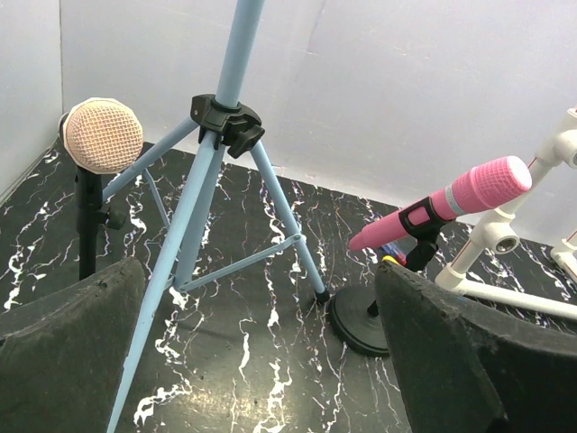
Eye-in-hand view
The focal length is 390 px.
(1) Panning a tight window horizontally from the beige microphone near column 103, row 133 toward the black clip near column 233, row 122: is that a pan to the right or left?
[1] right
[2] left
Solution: [1] right
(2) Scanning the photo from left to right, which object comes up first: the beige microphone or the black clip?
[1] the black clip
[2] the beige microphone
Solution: [2] the beige microphone
